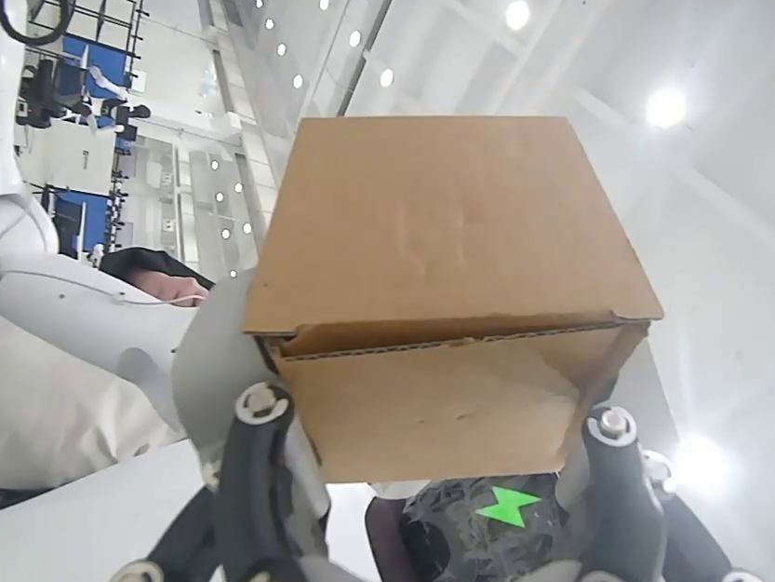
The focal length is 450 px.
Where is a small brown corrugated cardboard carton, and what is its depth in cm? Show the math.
Location: (451, 289)
Edge pixels: (248, 299), (656, 299)
Size in the image = 656 - 248 = 408 px
Real size ≈ 8.0 cm
Distance from the camera = focal length · real size / size in the image = 450 · 8.0 / 408 = 8.8 cm
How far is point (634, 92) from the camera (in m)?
5.031
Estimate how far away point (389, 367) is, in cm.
9.0
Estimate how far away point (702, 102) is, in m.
4.604
